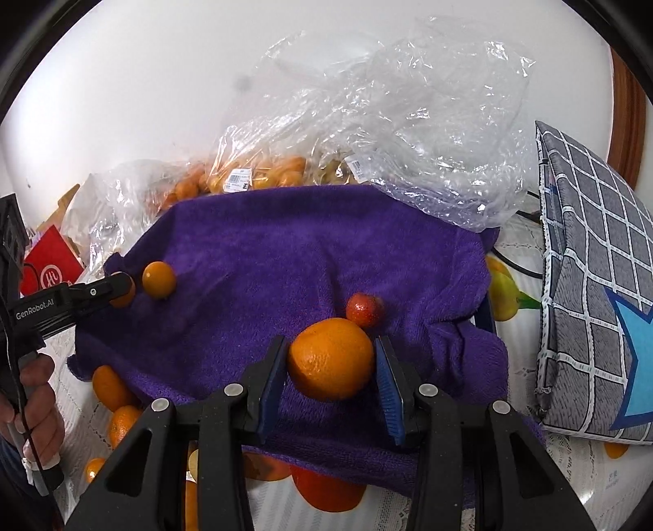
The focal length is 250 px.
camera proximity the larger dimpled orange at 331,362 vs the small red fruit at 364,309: larger dimpled orange
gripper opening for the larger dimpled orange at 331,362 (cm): 4
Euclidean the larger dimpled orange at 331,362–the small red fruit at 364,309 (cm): 5
